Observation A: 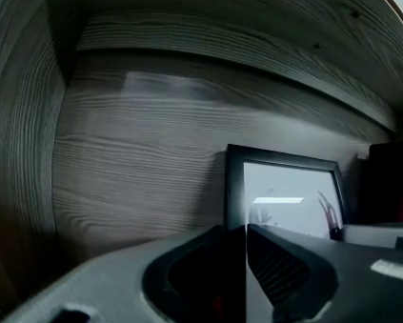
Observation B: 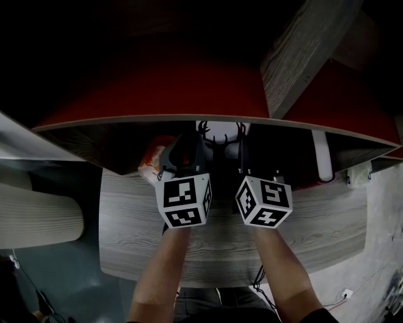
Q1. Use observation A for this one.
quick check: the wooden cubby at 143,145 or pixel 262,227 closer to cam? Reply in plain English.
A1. For the wooden cubby at 143,145 versus pixel 262,227, closer to the camera is pixel 262,227.

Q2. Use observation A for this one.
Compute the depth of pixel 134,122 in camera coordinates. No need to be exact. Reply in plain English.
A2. Relative to the camera, pixel 134,122 sits at a depth of 143 millimeters.

